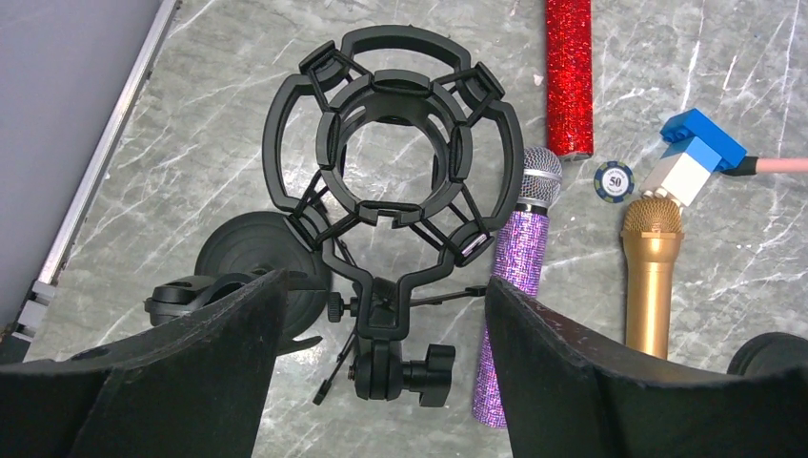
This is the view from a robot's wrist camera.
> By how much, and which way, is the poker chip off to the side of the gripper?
20.4 cm right
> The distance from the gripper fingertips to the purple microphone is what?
22.2 cm
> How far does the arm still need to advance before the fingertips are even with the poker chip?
21.0 cm
